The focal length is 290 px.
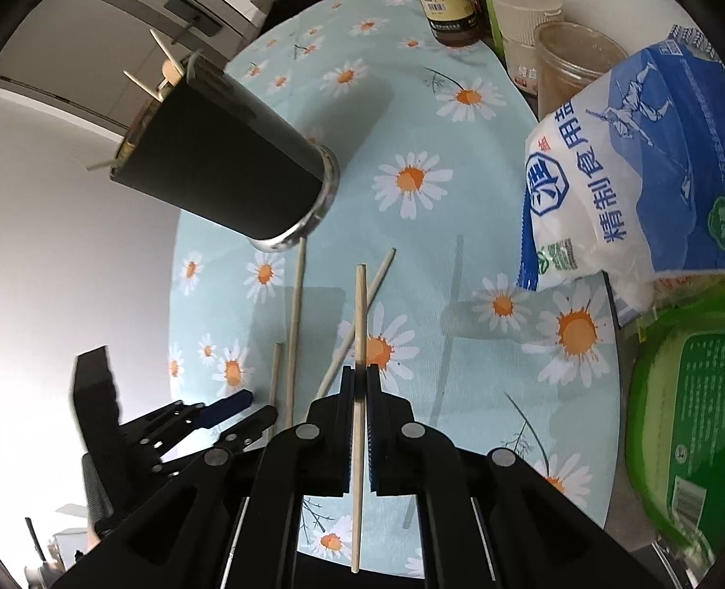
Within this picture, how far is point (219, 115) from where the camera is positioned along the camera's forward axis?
0.453 ft

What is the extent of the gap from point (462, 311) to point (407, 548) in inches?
7.27

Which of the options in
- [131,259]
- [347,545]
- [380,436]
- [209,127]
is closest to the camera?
[380,436]

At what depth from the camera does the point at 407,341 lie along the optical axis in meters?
0.192

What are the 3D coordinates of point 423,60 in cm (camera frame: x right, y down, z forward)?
(6.4, -24.4, 22.7)

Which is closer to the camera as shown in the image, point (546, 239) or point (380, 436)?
point (380, 436)

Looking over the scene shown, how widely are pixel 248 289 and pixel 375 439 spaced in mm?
232

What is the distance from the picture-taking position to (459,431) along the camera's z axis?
0.539 ft

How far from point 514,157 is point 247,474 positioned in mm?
233

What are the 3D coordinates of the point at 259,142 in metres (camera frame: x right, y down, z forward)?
(-0.069, -0.104, 0.171)

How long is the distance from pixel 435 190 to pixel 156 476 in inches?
11.03

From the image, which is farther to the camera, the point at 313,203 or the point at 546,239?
the point at 313,203

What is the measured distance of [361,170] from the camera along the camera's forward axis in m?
0.234

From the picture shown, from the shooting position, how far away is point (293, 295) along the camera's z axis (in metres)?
0.241

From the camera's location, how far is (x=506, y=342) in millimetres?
162

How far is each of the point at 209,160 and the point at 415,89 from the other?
0.197m

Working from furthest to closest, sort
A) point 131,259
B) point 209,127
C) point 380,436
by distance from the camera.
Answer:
1. point 131,259
2. point 209,127
3. point 380,436

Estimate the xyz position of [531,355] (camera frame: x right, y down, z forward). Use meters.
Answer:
(0.103, 0.036, 0.153)

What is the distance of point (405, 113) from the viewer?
225mm

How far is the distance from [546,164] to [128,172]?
24.9cm

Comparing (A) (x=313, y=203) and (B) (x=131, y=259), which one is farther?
(B) (x=131, y=259)

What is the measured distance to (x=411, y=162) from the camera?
213mm

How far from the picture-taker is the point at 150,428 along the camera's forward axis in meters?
0.180
